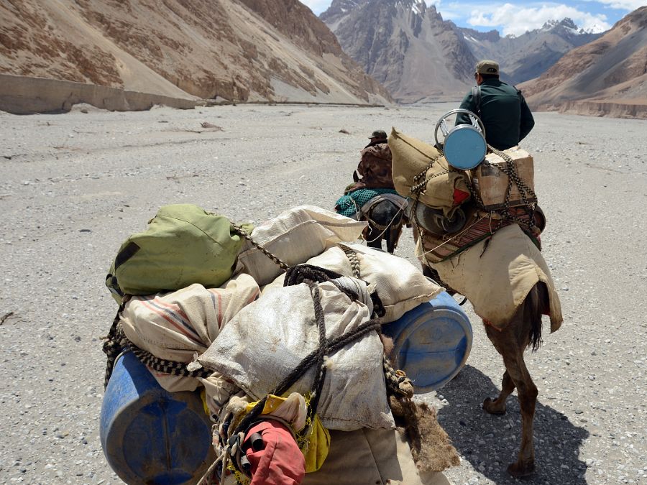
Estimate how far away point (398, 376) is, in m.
2.020
